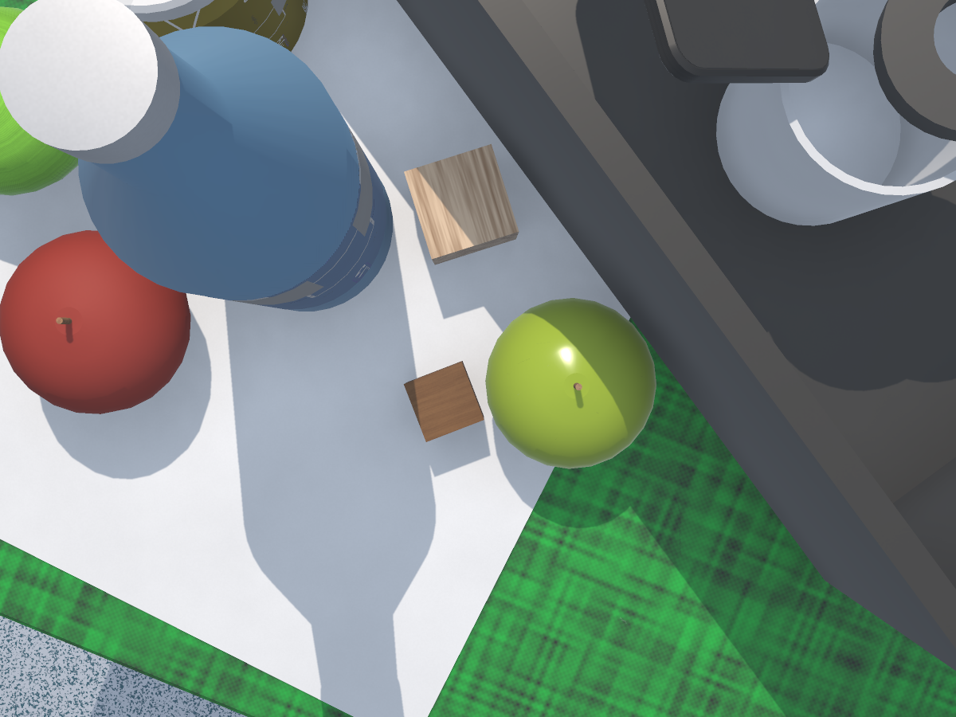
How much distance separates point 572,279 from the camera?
527mm

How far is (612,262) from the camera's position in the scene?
1.531ft

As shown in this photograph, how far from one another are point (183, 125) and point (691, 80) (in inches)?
7.12

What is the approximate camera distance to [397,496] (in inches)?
20.81

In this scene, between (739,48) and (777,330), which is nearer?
(739,48)

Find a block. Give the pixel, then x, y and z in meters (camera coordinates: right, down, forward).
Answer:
(444, 401), at (-0.014, 0.018, 0.502)

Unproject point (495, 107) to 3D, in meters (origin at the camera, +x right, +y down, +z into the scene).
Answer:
(0.007, -0.098, 0.470)

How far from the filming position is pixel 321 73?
20.70 inches

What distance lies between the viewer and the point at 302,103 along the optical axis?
324 millimetres

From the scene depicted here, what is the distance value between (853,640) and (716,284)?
0.805ft

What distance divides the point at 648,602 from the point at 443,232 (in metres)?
0.186

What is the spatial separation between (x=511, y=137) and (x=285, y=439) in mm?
164

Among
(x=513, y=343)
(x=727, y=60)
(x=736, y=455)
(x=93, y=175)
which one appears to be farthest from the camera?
(x=736, y=455)

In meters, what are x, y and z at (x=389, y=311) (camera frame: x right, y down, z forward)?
(-0.039, -0.021, 0.527)

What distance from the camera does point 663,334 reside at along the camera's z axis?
1.547ft

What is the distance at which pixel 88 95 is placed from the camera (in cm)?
22.6

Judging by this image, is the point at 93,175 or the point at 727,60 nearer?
the point at 93,175

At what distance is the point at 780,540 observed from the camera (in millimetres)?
530
